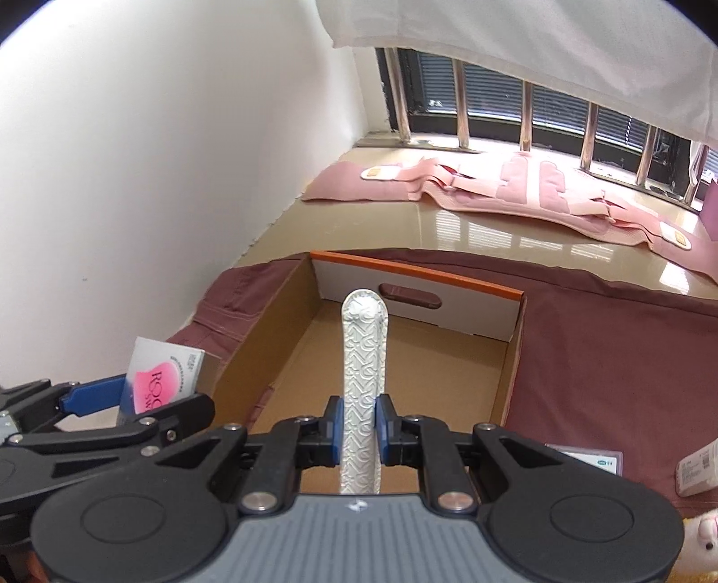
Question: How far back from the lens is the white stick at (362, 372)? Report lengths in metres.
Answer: 0.152 m

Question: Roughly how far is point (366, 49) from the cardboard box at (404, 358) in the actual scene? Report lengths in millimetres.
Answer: 723 mm

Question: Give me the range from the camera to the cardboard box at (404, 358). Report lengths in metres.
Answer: 0.337 m

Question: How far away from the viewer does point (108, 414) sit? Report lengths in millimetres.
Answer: 345 mm

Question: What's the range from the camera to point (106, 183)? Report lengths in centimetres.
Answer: 27.8 cm

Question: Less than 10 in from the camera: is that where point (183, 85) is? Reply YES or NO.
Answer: NO

